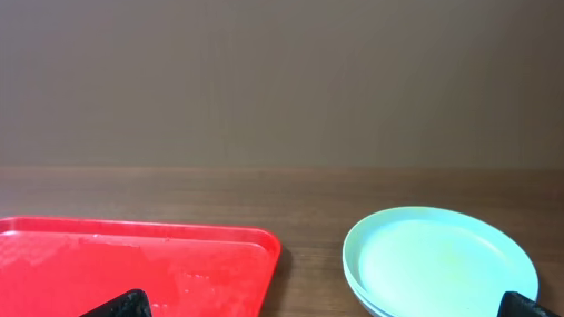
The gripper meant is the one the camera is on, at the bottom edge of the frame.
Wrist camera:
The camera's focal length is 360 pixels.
what sideways move puts the gripper in line with the tray at (53, 265)?
=> That's 12.0 inches to the left.
Camera distance of the tray at (53, 265)?
=> Estimated at 15.7 inches.
